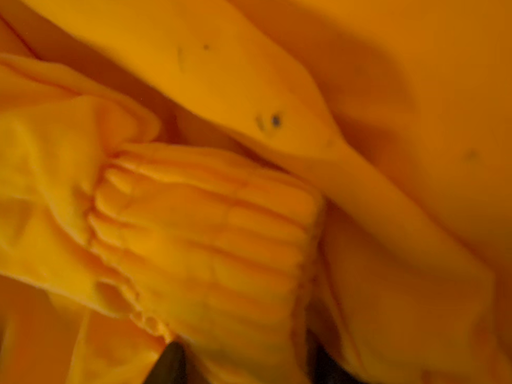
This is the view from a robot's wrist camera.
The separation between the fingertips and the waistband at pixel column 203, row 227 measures 4 centimeters.
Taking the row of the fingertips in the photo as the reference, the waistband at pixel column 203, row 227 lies above it.
